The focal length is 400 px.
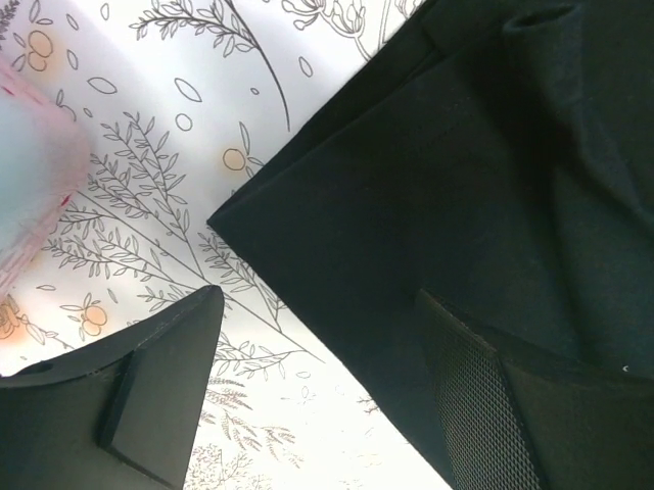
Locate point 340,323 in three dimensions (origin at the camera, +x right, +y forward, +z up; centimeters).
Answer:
(0.9, 16.3, -3.0)

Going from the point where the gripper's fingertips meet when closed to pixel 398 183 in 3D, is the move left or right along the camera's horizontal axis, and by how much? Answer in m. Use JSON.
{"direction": "right", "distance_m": 0.029}

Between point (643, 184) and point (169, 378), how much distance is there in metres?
0.155

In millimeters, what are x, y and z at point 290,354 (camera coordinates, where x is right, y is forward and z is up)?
(-13, 178, -47)

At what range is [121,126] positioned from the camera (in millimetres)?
149

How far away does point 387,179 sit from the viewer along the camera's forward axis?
0.461ft

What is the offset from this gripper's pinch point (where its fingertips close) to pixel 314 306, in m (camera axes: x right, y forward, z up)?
(-0.001, 0.013, -0.005)

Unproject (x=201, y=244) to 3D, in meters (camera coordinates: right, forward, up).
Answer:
(-0.048, 0.163, 0.002)

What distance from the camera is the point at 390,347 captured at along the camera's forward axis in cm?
16.4

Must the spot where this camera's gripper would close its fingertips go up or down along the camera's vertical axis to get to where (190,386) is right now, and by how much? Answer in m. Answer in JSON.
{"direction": "down", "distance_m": 0.022}

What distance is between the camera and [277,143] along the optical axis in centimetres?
14.7

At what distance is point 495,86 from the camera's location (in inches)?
4.99

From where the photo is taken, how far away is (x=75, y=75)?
14.4 centimetres

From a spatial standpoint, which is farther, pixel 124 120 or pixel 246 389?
pixel 246 389

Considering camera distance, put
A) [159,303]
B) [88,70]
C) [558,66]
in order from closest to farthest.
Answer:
1. [558,66]
2. [88,70]
3. [159,303]

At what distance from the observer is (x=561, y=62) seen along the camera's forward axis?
11.8 cm

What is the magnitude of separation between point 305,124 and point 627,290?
129mm

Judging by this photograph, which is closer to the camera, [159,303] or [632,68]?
[632,68]

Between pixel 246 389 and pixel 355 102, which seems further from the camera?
pixel 246 389

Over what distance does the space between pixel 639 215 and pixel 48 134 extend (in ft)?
0.623

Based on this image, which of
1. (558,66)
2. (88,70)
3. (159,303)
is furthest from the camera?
(159,303)

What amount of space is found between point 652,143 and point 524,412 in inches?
4.22

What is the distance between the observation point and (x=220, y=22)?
5.30 inches

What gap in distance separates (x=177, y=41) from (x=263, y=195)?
0.198 feet

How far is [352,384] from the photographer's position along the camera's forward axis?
181mm

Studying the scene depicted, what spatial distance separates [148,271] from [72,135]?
0.060 m

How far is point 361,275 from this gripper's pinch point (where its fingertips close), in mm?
20
